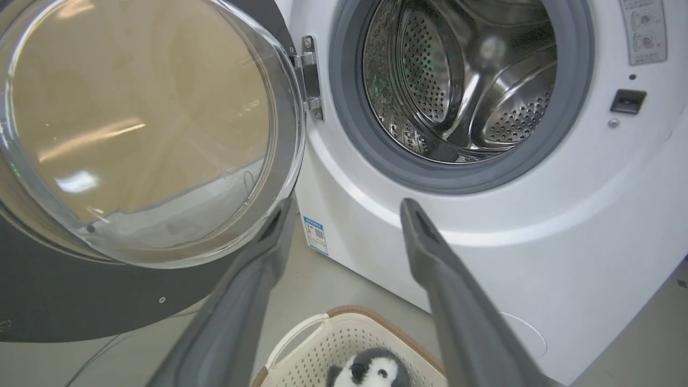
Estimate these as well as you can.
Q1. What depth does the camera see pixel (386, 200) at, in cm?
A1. 49.0 cm

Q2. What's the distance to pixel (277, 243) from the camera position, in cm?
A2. 8.8 cm

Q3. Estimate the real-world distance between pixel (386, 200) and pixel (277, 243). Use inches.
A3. 16.3 in

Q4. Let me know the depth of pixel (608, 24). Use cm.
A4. 22.0 cm

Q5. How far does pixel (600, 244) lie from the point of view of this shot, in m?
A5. 0.290 m

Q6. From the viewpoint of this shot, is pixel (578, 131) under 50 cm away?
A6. Yes

